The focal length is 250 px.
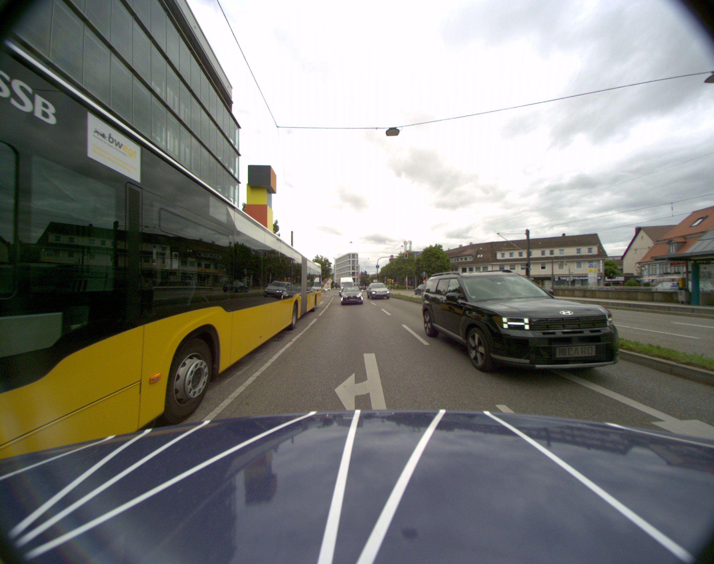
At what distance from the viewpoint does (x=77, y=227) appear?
69.0 inches

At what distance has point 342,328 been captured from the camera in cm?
951

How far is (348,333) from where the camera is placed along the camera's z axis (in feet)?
28.4

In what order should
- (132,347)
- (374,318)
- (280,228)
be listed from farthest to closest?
(280,228)
(374,318)
(132,347)

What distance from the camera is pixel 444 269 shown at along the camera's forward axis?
59.7m

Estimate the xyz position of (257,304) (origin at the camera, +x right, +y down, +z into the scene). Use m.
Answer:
(-2.05, 0.39, 5.11)

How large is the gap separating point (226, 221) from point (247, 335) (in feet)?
6.86

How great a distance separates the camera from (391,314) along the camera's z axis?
13.5 meters

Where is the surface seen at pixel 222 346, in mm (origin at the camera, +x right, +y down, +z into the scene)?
(-1979, 904, 3665)

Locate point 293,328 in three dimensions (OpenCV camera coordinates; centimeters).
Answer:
(-229, 154, 888)

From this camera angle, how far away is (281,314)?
683 centimetres

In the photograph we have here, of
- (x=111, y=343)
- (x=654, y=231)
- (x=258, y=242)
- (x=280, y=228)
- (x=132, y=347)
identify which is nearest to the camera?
(x=111, y=343)

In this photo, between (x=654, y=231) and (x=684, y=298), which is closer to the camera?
(x=684, y=298)

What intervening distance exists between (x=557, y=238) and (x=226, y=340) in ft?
237

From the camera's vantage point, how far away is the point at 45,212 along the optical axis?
5.03 feet

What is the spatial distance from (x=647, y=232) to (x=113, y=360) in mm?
78504

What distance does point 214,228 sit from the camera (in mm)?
3469

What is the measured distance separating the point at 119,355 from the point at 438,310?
18.2ft

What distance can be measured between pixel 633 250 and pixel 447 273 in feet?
128

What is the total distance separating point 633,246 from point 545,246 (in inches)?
724

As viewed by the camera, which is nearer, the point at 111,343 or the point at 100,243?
the point at 100,243

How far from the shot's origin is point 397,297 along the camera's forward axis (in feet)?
82.9

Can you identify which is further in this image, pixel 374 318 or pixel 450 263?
pixel 450 263
